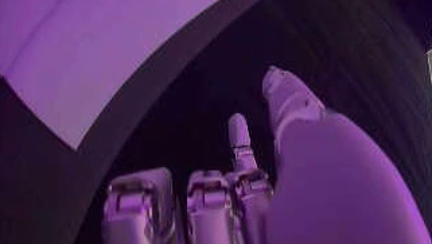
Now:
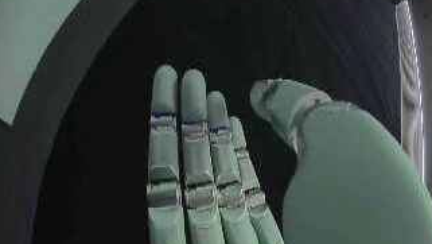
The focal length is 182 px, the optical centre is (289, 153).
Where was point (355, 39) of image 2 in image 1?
[389, 92]
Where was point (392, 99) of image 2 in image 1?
[428, 152]
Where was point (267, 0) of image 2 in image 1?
[303, 58]
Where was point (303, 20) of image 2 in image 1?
[337, 77]
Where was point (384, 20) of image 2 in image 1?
[416, 70]
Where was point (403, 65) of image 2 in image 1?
out of view
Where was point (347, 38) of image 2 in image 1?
[381, 92]
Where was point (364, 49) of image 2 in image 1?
[397, 101]
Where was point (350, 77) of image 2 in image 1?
[384, 131]
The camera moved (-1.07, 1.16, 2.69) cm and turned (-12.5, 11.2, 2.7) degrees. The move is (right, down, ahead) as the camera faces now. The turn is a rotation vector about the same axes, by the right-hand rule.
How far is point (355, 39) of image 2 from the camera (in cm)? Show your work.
Same point in image 1: (389, 92)
Lens distortion: too large to triangulate
Depth by eye ≈ 120.9 cm
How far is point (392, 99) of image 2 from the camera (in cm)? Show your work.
Same point in image 1: (428, 152)
Lens distortion: too large to triangulate
Depth by eye ≈ 148.2 cm
